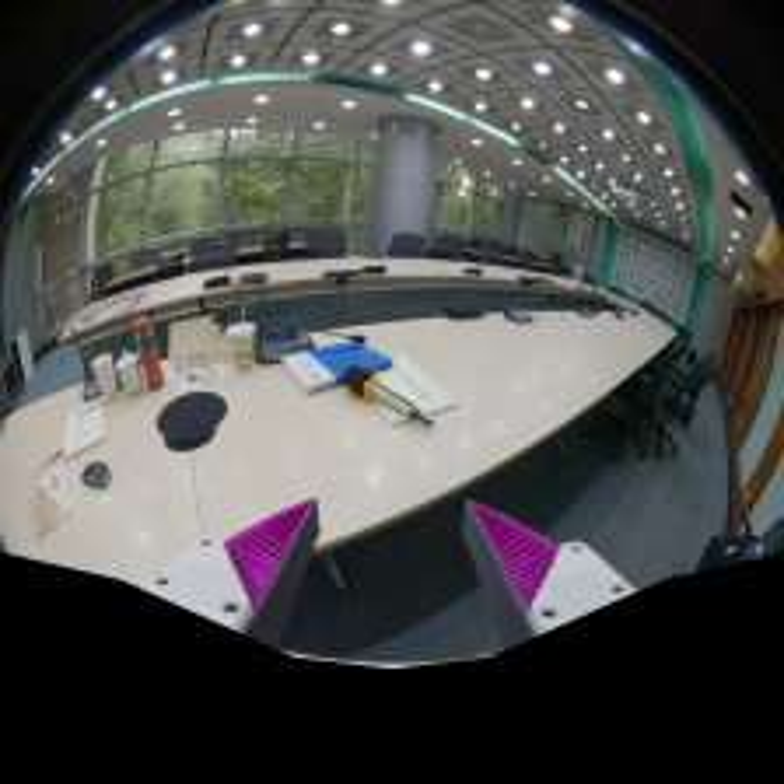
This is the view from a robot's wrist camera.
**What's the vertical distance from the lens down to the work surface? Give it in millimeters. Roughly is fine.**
around 463 millimeters

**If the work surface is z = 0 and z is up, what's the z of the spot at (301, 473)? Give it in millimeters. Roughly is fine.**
around 0 millimeters

